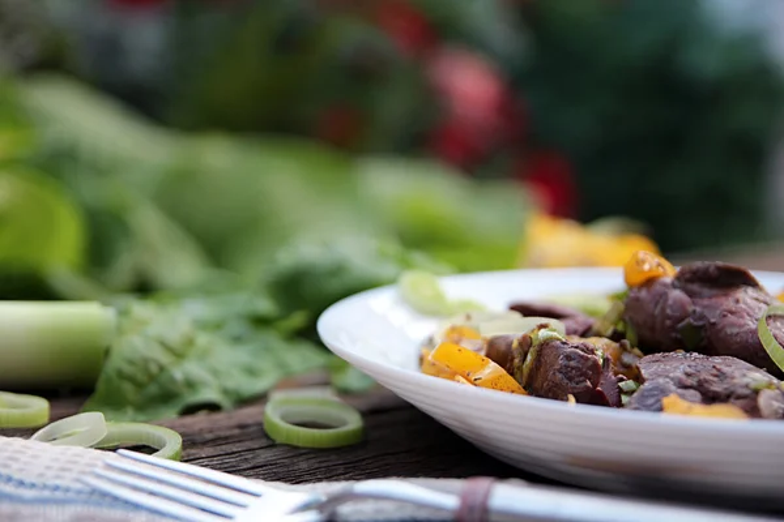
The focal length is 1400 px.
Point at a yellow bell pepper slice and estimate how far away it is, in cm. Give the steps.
Pixel: (474, 368)
Opposite edges: (433, 350), (525, 393)
Span in the image = sqrt((525 - 433)^2 + (393 - 350)^2) = 102 px
Actual span: about 2.9 cm
Depth = focal length * actual span / span in the image = 1400 * 2.9 / 102 = 39.8 cm
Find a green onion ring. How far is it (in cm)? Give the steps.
Pixel: (316, 414)
Opposite edges: (264, 416), (363, 427)
Span in the image = sqrt((363 - 264)^2 + (427 - 416)^2) = 100 px
Actual span: about 3.2 cm
Depth = focal length * actual span / span in the image = 1400 * 3.2 / 100 = 44.8 cm
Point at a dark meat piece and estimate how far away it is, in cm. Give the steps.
Pixel: (566, 372)
Opposite edges: (531, 362), (616, 384)
Span in the image = sqrt((616 - 531)^2 + (384 - 362)^2) = 88 px
Actual span: about 2.3 cm
Depth = focal length * actual span / span in the image = 1400 * 2.3 / 88 = 36.6 cm
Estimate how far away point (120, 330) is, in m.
0.493
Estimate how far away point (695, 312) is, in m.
0.413
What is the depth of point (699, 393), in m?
0.355
